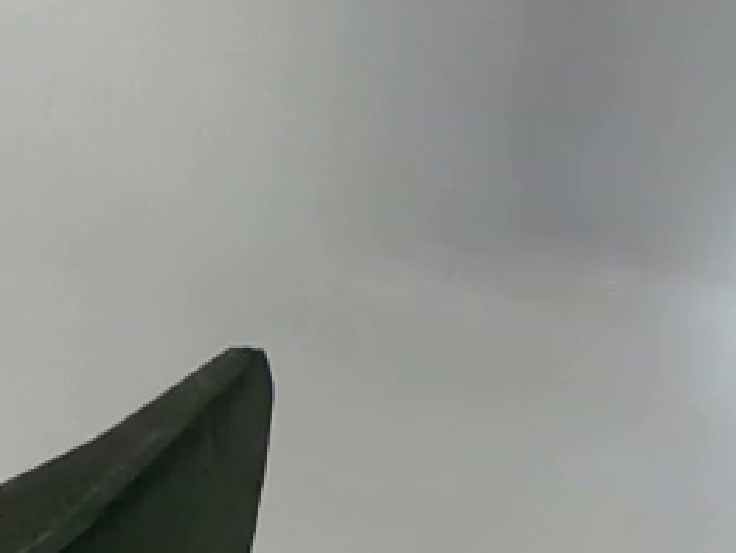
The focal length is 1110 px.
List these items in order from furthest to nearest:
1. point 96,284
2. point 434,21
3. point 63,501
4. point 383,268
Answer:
point 96,284 > point 383,268 > point 434,21 > point 63,501

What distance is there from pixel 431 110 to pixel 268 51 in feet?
0.148

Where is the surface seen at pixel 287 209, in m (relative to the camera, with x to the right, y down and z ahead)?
(-0.021, -0.019, 0.306)

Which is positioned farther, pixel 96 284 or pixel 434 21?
pixel 96 284

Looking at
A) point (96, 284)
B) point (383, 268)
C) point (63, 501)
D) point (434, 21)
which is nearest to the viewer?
point (63, 501)

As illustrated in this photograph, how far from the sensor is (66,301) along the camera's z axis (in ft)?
1.124

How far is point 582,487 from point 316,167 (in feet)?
0.382

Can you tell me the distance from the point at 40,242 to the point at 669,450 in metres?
0.190

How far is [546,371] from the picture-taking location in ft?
0.985

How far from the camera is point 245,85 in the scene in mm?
295

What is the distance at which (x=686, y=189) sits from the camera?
0.876 feet

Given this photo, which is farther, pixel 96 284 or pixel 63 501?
pixel 96 284

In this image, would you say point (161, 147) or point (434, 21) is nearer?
point (434, 21)

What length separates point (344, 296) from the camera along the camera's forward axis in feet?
1.022

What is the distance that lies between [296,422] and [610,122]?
0.132 m

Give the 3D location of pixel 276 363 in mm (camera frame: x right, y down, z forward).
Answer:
(-25, 25, 328)

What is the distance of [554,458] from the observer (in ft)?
1.020

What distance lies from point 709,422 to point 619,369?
28 millimetres

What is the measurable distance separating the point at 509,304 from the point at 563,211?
0.031 metres

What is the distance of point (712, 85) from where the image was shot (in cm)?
25.5

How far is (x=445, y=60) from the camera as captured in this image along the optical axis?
0.900 ft

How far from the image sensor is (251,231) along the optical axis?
1.025 ft

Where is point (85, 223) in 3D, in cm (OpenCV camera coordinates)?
(-7.9, -1.6, 32.9)
